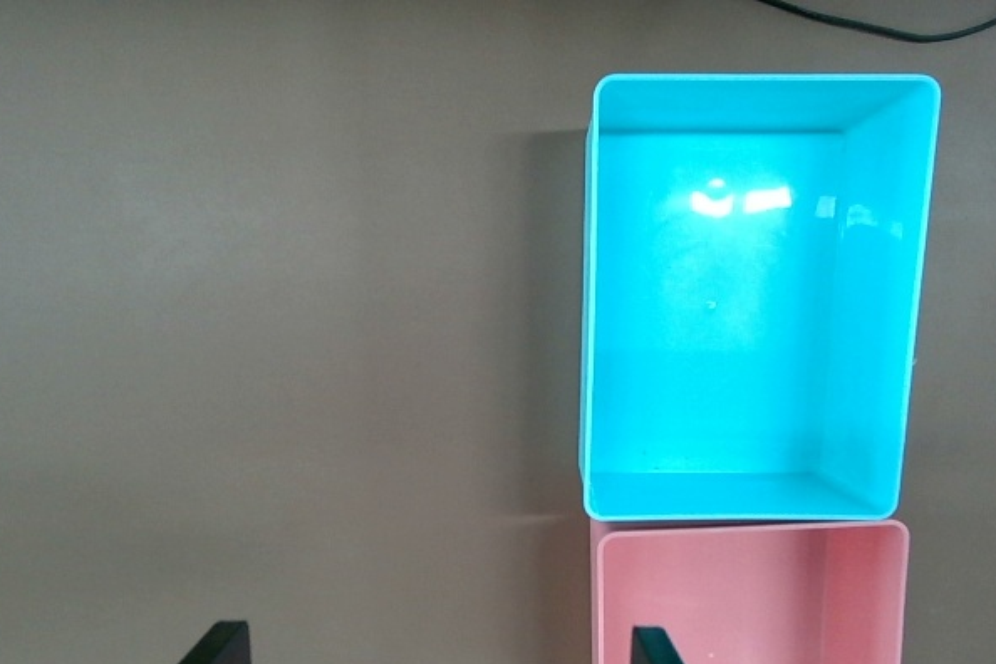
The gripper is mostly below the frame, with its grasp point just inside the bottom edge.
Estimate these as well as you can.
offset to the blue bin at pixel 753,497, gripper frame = Right by 23.1 cm, down by 5.8 cm, forward by 36.0 cm.
